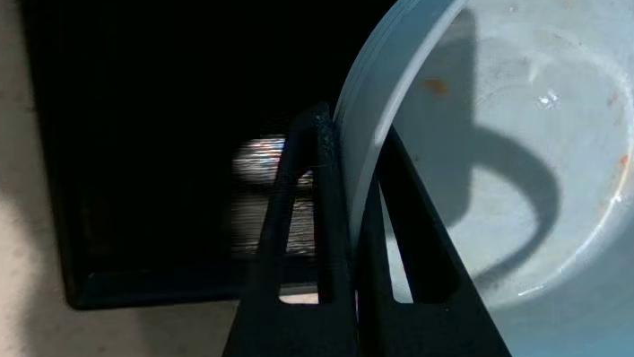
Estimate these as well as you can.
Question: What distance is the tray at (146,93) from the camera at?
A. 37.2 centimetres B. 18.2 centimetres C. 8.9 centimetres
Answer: B

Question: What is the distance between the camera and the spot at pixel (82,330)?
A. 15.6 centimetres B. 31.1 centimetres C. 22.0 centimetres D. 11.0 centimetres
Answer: C

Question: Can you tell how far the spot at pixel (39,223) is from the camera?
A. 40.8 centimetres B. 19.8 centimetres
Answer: B

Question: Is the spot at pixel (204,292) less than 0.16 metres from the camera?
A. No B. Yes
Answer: A

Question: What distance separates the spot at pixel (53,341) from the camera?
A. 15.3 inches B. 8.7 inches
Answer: B

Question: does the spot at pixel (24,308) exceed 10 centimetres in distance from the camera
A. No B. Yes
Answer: B

